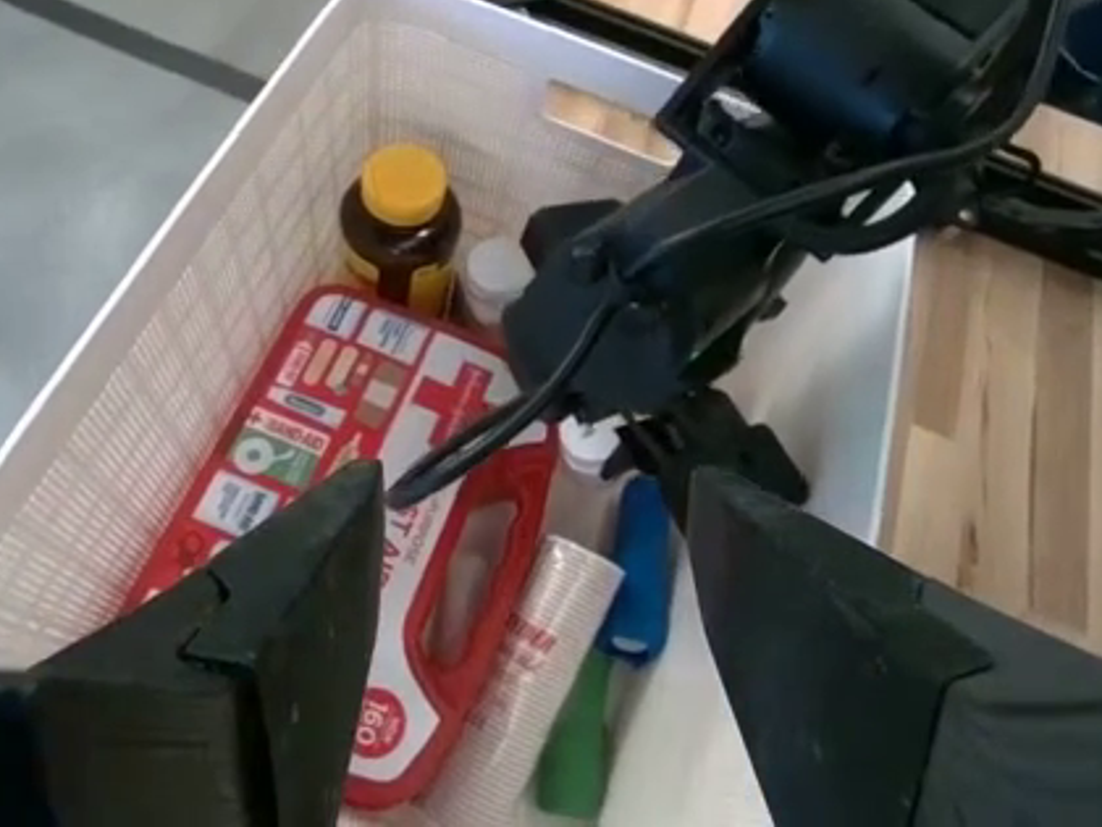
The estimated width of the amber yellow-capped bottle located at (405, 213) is 7 centimeters.
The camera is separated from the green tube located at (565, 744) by 43 centimeters.
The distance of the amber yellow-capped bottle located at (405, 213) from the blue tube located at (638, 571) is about 23 centimeters.
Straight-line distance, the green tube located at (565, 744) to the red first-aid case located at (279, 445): 21 centimeters.
